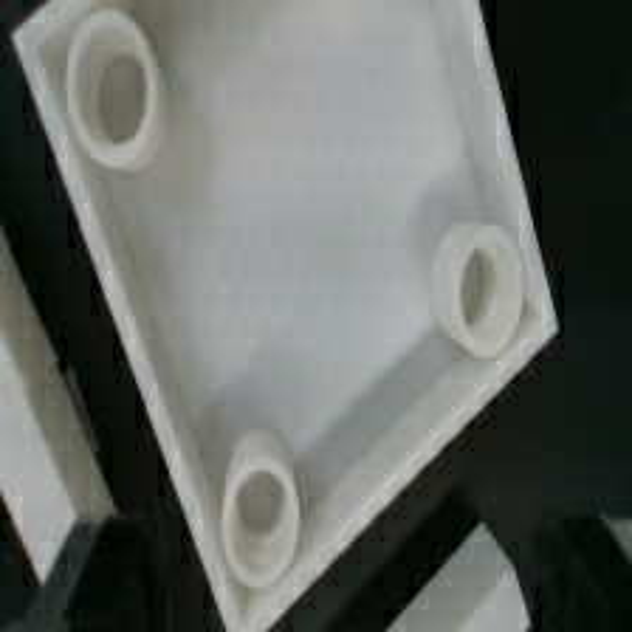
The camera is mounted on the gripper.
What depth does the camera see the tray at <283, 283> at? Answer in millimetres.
211
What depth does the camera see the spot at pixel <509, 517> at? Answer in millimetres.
242
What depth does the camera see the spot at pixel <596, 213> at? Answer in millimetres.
236
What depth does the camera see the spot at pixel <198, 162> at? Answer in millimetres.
200
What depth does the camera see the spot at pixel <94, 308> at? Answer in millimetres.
200
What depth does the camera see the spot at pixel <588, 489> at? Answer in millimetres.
248
